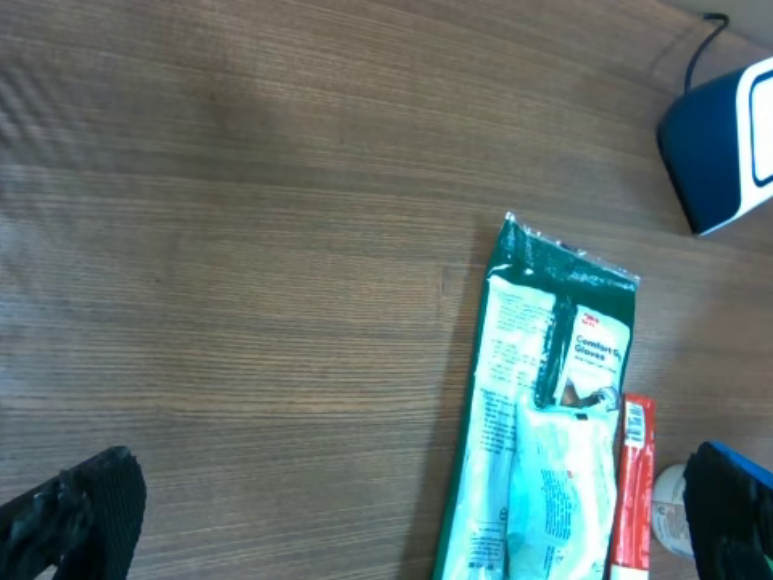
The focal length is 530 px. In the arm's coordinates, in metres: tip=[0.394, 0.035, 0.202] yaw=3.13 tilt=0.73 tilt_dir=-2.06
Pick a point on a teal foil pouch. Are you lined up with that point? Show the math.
Teal foil pouch: pixel (530, 505)
Spot straight below the gripper: (264, 415)
Offset right in the image ≈ 0.155 m
Offset up in the image ≈ -0.053 m
Image right, in the arm's axes = (cos(yaw), sin(yaw)) = (cos(3.13), sin(3.13)) = (-1.000, 0.012)
Image up, in the arm's axes = (-sin(yaw), cos(yaw)) = (-0.012, -1.000)
Move = offset right × image right + offset up × image up = 0.155 × (-1.000, 0.012) + (-0.053) × (-0.012, -1.000) = (-0.154, 0.055) m
New position = tip + move = (0.394, 0.035) + (-0.154, 0.055) = (0.240, 0.090) m
Length of the move = √((-0.154)² + 0.055²) = 0.164 m
Lined up (within 0.02 m)? 0.164 ≥ 0.02, so no
